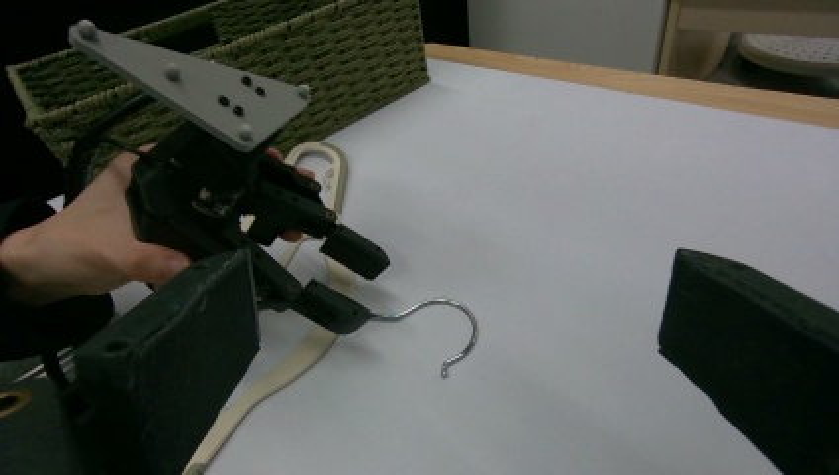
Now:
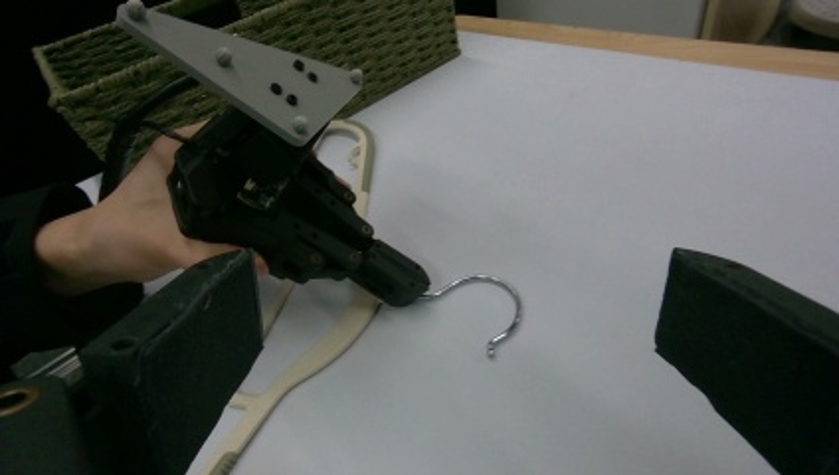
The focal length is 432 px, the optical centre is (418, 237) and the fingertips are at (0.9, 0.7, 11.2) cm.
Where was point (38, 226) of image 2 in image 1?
[4, 236]
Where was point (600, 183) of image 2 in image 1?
[557, 205]
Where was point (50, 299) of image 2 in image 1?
[17, 309]
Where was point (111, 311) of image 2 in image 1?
[86, 321]
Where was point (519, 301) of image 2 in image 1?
[475, 323]
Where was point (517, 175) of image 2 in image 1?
[480, 197]
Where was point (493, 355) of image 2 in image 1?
[446, 375]
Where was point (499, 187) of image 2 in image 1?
[463, 208]
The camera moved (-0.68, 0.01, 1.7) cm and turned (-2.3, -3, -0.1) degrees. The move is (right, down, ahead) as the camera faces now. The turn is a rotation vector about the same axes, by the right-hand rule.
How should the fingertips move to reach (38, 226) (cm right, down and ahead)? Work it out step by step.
Match in image 1: (4, 236)
Lens distortion: small
Without the rotation = (4, 236) rotated by (2.3, 3, 0.1) degrees = (45, 218)
Shift in y = 218 - 226 = -8 px, too small to triangulate
Depth by eye ≈ 22.9 cm
Right of the camera ≈ -20.4 cm
Down from the camera ≈ -0.6 cm
Offset = (right, down, depth) - fingertips = (-20.4, -0.6, 22.9) - (0.9, 0.7, 11.2) = (-21.3, -1.3, 11.7) cm
Between the fingers? no
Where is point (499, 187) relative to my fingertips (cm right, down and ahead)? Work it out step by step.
Match in image 1: (463, 208)
Lens distortion: small
Without the rotation = (463, 208) rotated by (2.3, 3, 0.1) degrees = (486, 190)
Shift in x = 486 - 499 = -13 px
Pixels from centre = 486 - 418 = 68 px
Depth = (focal length · move right - pixels from centre · move ahead) / shift = (432 · (-0.68) - 68 · 1.7) / (-13) = (-293.76 - 115.6) / (-13) = -409.36 / (-13) = 31.5 cm
Right of the camera = (x - centre x) · depth / focal length = (499 - 418) · 31.5 / 432 = 5.9 cm
Down from the camera = (y - centre y) · depth / focal length = (187 - 237) · 31.5 / 432 = -3.6 cm
Offset = (right, down, depth) - fingertips = (5.9, -3.6, 31.5) - (0.9, 0.7, 11.2) = (5.0, -4.3, 20.3) cm
Between the fingers? no
